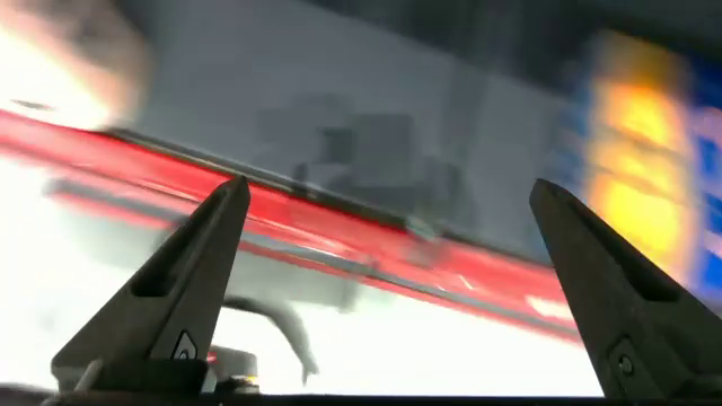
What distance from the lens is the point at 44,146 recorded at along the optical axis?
10.27 inches

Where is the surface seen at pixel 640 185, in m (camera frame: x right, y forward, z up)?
(0.166, 0.220, 0.010)

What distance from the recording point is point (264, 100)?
26.5 centimetres

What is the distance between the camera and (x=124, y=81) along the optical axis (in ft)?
0.81

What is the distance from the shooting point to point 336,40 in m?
0.28

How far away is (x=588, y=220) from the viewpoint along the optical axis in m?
0.10

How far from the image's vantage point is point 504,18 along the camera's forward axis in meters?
0.30

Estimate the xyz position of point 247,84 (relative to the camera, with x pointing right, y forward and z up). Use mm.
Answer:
(-83, 266, 85)

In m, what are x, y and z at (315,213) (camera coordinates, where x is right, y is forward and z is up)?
(-0.033, 0.263, -0.008)

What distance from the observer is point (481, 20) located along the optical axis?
0.962 feet

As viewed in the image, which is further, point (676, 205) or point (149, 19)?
point (149, 19)

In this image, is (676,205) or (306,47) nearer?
(676,205)

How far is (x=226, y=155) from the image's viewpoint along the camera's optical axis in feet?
0.84

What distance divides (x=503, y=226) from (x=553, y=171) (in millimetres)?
53

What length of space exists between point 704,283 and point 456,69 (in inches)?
8.19

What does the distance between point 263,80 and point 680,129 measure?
0.27 meters

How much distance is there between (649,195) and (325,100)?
0.706ft

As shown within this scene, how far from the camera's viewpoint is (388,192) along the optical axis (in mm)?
262

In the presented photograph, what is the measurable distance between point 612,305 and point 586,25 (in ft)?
0.99

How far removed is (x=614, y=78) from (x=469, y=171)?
0.10 m
